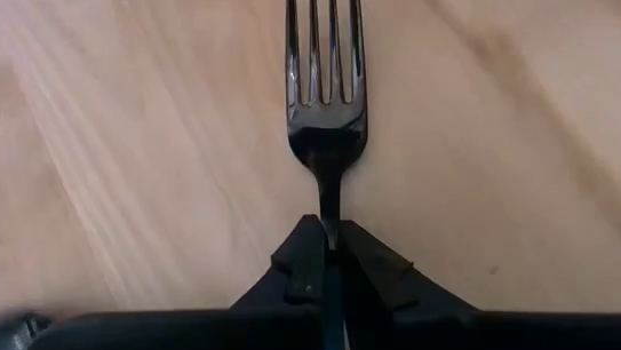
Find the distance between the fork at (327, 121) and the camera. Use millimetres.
116 millimetres
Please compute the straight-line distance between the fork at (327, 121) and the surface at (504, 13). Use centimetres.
7.2 centimetres
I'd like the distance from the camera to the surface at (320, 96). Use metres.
0.120 metres
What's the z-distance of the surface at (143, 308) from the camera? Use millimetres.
113 millimetres
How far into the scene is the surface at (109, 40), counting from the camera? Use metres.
0.137 metres
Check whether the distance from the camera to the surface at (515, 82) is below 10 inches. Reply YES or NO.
YES
